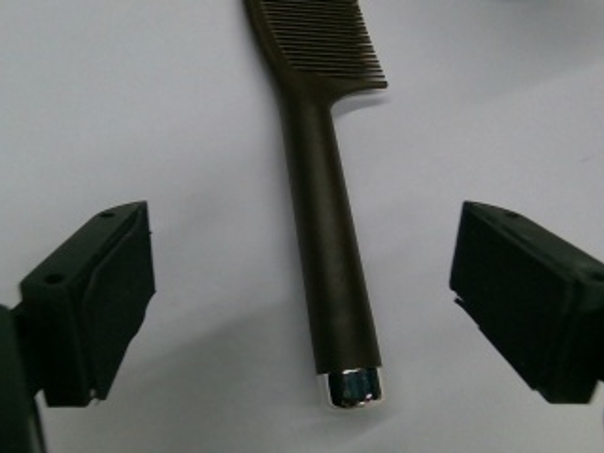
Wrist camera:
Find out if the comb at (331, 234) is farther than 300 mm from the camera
no

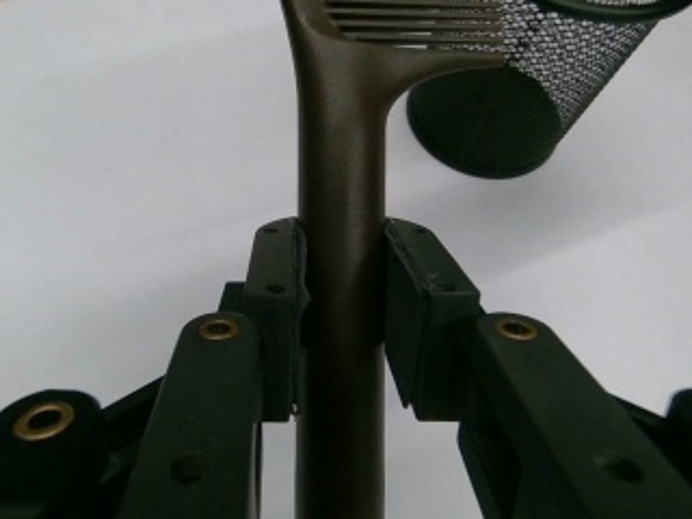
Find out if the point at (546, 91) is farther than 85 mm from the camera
yes

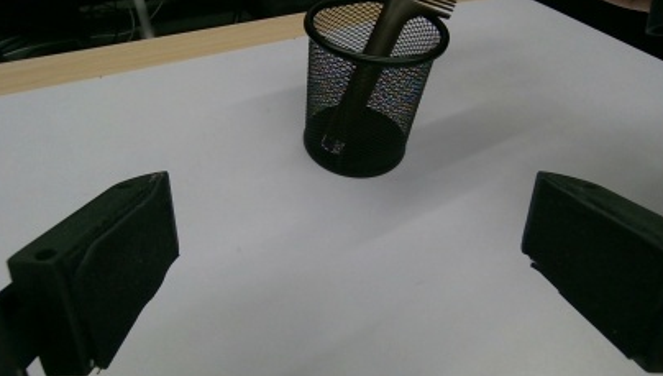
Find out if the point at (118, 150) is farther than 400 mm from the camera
no

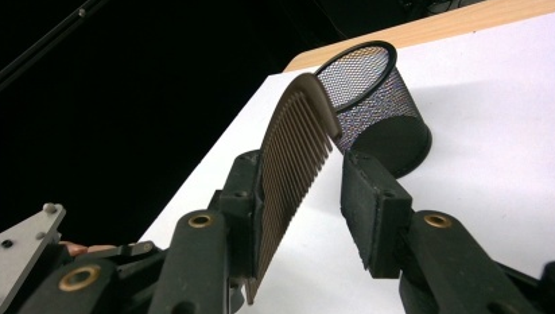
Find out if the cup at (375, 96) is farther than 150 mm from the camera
yes

